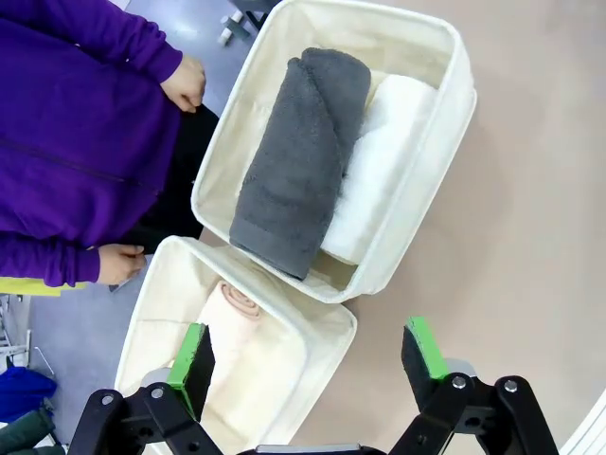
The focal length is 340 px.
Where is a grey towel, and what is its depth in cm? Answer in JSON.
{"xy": [285, 209], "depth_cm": 31.3}
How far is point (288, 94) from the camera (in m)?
0.301
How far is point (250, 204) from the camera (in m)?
0.320
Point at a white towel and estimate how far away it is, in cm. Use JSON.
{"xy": [401, 106], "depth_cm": 31.1}
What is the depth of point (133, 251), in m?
0.604
